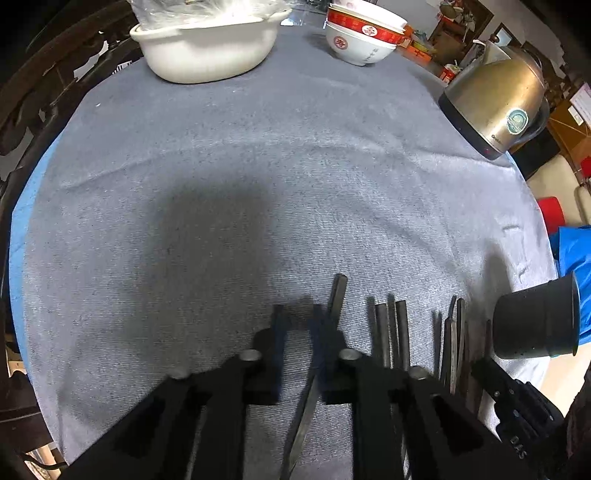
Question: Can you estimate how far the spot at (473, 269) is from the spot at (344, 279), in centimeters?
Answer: 14.8

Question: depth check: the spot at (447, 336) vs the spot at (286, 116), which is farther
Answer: spot at (286, 116)

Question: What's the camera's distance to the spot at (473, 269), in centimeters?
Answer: 17.3

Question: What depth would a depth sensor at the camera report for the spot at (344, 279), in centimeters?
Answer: 14.4

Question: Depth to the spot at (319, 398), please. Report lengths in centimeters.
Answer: 11.8

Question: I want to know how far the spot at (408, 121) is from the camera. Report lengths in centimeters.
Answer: 22.6

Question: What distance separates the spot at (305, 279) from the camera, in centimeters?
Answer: 14.1

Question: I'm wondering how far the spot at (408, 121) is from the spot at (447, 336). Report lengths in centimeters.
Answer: 24.8

